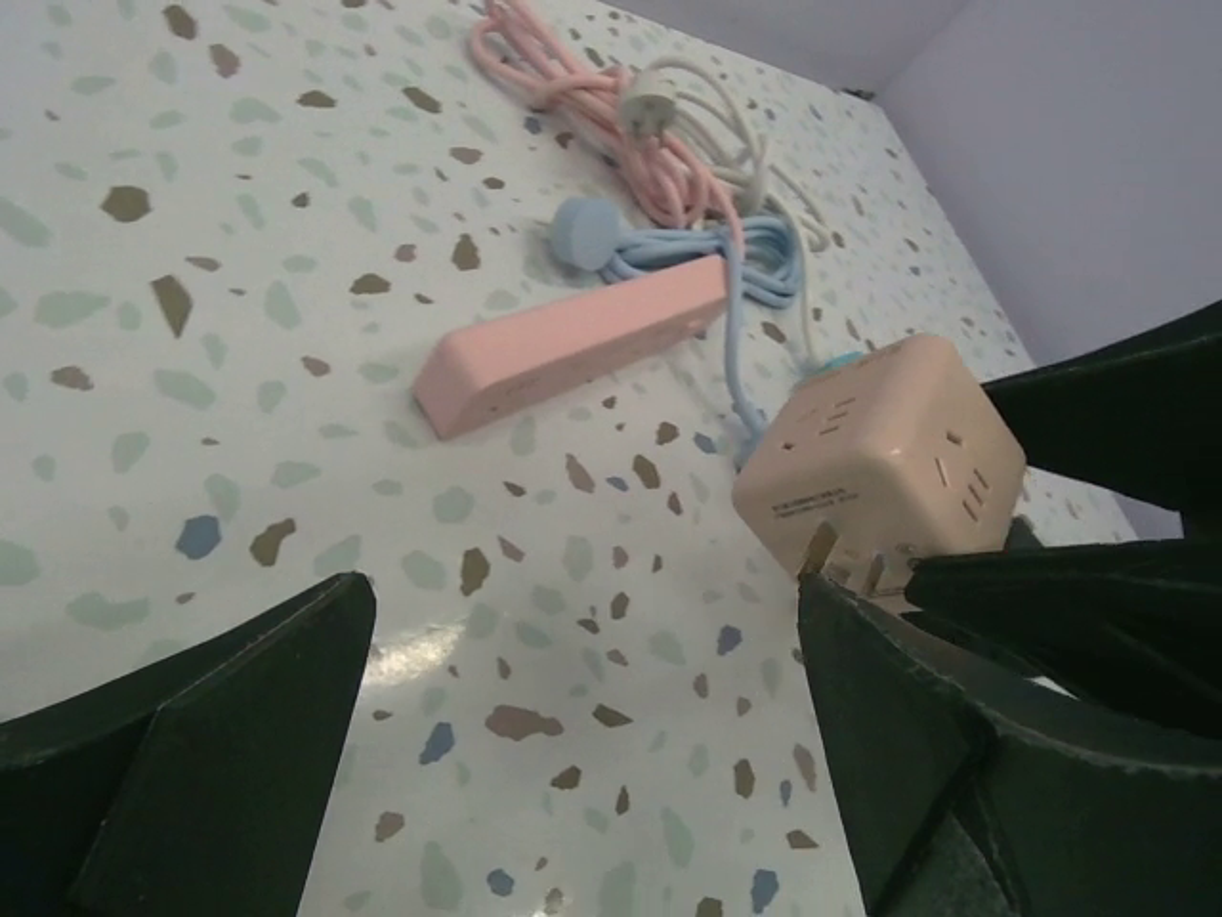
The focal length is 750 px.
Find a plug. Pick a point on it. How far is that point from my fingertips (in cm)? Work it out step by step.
Where the fingertips would meet: at (582, 587), depth ≈ 14.8 cm
Plug: at (652, 100), depth ≈ 39.2 cm
Forward = object depth - fingertip depth = 39.2 - 14.8 = 24.4 cm
Right of the fingertips ≈ 2.3 cm
Down from the fingertips ≈ -21.7 cm
Straight-line distance = √(forward² + right² + down²) = √(24.4² + 2.3² + (-21.7)²) = 32.7 cm
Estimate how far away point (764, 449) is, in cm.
21.0
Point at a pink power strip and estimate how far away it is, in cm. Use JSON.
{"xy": [493, 367], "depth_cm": 28.3}
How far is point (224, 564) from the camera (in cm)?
24.0
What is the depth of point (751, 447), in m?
0.422
